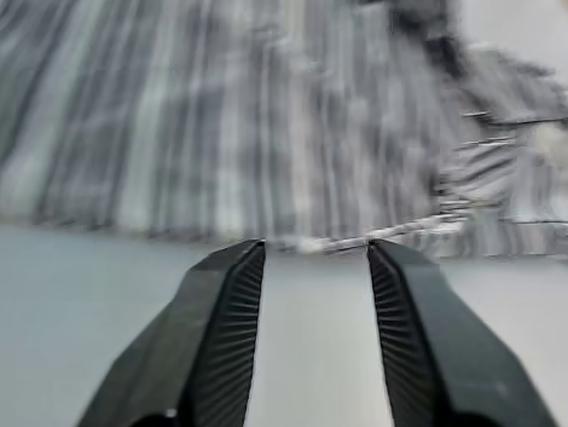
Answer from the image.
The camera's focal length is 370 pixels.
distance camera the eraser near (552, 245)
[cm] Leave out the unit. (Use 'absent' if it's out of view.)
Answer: absent
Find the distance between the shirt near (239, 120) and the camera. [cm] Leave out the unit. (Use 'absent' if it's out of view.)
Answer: 19.8
